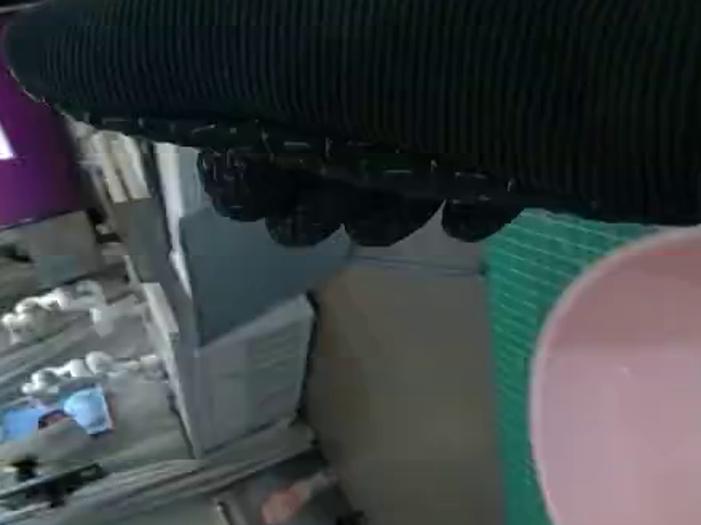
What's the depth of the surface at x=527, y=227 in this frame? Around 42.2 centimeters.
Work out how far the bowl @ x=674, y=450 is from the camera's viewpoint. Around 25.9 centimeters.
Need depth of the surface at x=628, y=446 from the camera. Around 26.3 centimeters.
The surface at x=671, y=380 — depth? Around 25.2 centimeters.
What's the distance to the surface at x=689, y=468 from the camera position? Around 25.8 centimeters.
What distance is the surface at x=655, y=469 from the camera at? Around 26.1 centimeters.
